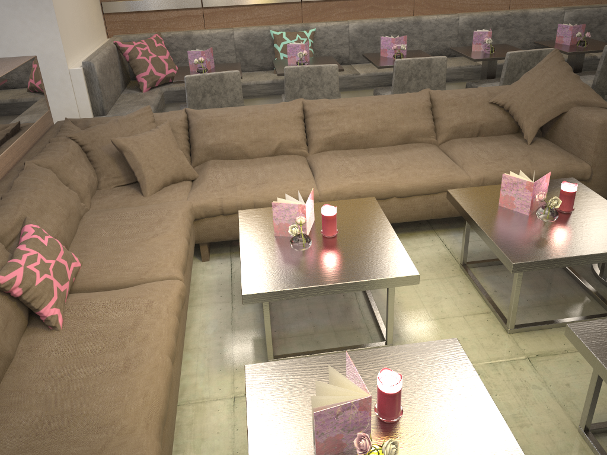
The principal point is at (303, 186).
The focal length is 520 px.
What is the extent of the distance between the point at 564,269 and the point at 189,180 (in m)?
2.00

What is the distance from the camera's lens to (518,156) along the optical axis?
9.55 ft

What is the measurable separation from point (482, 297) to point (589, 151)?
109cm

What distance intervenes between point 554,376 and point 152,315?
1518 mm

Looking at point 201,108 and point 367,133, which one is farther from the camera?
point 201,108

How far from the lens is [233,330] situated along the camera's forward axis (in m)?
2.31

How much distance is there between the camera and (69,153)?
262 centimetres

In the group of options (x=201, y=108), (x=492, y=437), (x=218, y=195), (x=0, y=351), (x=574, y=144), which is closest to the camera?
(x=492, y=437)

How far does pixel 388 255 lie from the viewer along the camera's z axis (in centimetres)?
206

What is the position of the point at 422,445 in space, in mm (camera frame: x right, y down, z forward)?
(291, 637, 1285)

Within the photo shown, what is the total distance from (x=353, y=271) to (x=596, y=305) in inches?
47.7

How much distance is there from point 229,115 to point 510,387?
1994 mm

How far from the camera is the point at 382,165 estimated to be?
2.90 meters

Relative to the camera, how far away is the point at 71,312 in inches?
72.0

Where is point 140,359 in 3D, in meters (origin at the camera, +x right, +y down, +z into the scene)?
(-0.51, 0.54, 1.62)

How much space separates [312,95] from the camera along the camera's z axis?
371cm

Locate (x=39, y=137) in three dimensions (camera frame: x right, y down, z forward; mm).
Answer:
(-1492, -278, 2962)

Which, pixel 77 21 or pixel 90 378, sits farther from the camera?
pixel 77 21

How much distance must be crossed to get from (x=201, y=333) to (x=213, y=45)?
3.10 meters

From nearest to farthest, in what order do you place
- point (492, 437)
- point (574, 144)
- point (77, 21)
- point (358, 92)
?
point (492, 437) < point (574, 144) < point (77, 21) < point (358, 92)

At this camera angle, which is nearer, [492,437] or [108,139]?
[492,437]

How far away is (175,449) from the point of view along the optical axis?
1.78 m

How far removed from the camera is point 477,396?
141cm
